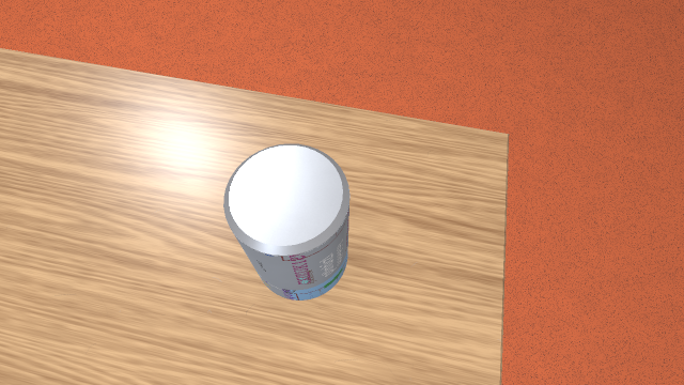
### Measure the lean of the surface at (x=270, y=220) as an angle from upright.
90 deg

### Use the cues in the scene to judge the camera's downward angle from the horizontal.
62 deg

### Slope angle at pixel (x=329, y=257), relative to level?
90 deg

